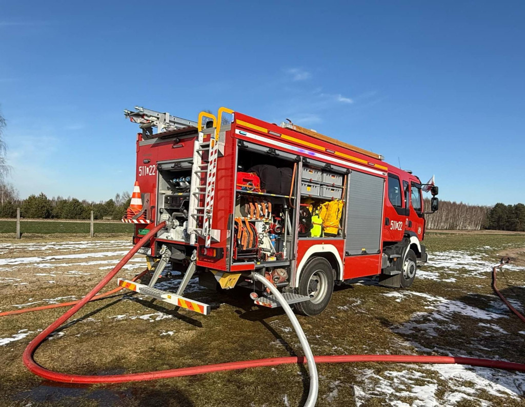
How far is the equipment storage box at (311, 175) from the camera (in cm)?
598.8
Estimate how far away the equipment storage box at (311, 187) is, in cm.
600.8
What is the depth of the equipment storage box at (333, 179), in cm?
647.3
